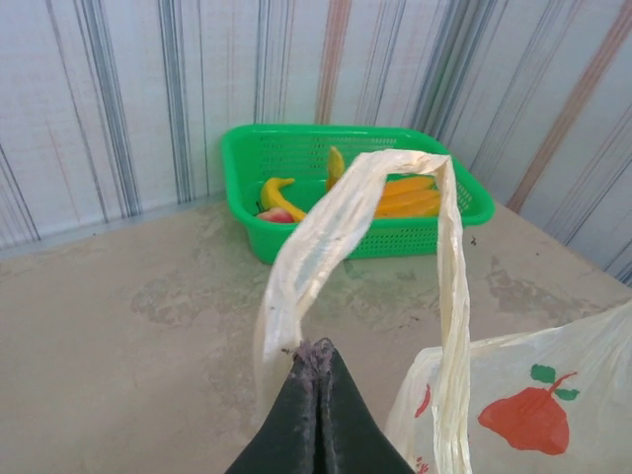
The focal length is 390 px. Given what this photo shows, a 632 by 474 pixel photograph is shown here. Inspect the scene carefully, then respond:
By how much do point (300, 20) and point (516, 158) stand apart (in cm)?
48.6

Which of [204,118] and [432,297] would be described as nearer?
[432,297]

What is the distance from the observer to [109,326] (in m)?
0.425

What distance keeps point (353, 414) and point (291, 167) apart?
24.57 inches

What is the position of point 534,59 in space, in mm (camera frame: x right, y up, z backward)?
(394, 309, -674)

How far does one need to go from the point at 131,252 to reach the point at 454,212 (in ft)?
1.575

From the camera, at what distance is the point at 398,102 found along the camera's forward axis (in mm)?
805

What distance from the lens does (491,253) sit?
618mm

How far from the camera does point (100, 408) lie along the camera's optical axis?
358 millimetres

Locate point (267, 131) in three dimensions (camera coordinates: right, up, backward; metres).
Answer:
(-0.073, 0.167, -0.625)

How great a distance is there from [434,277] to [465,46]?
49.8cm

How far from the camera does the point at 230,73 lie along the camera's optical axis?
55.5 centimetres

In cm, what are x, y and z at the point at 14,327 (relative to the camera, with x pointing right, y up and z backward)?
(-31.9, -10.0, -40.8)

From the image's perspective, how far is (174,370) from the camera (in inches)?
15.64

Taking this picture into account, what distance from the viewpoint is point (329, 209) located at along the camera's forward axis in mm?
112

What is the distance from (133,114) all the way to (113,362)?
1.035 feet

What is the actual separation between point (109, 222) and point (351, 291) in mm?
372

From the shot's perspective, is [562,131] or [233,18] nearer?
[233,18]

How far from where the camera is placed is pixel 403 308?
0.504 m

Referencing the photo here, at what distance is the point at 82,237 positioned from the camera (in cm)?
53.8

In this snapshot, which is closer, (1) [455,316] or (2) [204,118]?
(1) [455,316]

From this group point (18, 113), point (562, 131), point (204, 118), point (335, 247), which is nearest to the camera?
point (335, 247)

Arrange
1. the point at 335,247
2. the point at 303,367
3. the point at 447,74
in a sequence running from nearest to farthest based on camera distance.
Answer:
1. the point at 303,367
2. the point at 335,247
3. the point at 447,74
